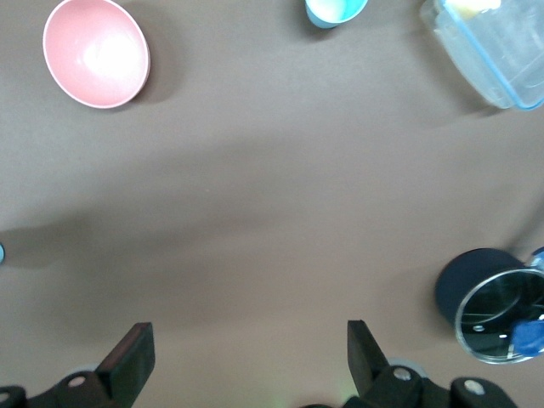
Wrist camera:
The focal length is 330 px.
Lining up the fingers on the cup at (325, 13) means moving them 8.6 centimeters to the right and 29.1 centimeters up.
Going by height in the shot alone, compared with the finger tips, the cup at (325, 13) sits higher.
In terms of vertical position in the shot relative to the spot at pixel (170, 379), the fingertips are further up.
